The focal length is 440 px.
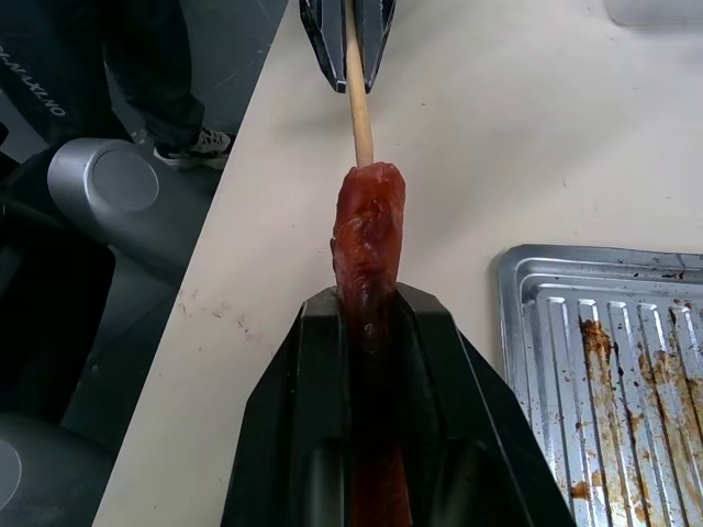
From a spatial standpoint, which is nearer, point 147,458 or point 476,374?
point 476,374

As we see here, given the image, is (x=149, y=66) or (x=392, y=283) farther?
(x=149, y=66)

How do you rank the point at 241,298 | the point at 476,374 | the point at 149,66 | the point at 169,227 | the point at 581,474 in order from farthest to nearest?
1. the point at 149,66
2. the point at 169,227
3. the point at 241,298
4. the point at 581,474
5. the point at 476,374

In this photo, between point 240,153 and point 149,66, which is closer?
point 240,153

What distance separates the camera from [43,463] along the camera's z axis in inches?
11.34

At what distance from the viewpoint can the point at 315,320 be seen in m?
0.08

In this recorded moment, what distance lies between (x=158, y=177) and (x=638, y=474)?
1.250 feet

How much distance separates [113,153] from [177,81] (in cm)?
63.7

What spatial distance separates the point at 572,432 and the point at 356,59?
5.84 inches

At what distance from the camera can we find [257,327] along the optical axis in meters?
0.18

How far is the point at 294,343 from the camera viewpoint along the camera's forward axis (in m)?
0.07

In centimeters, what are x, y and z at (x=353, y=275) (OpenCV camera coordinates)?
(0.2, 0.2, 8.4)

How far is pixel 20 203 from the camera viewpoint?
335 mm

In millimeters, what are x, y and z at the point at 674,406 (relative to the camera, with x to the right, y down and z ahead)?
(120, 52, 154)

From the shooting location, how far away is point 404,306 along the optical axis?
0.08 meters

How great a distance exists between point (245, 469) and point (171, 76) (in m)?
0.98

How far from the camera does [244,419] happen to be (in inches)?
2.50

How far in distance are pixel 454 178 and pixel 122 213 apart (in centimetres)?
27.2

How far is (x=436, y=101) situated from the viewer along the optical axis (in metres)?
0.23

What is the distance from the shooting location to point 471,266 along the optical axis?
0.18 metres

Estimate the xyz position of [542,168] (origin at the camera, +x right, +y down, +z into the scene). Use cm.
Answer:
(9.5, -4.5, 20.4)

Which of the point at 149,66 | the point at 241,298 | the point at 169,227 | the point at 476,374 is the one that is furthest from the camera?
the point at 149,66
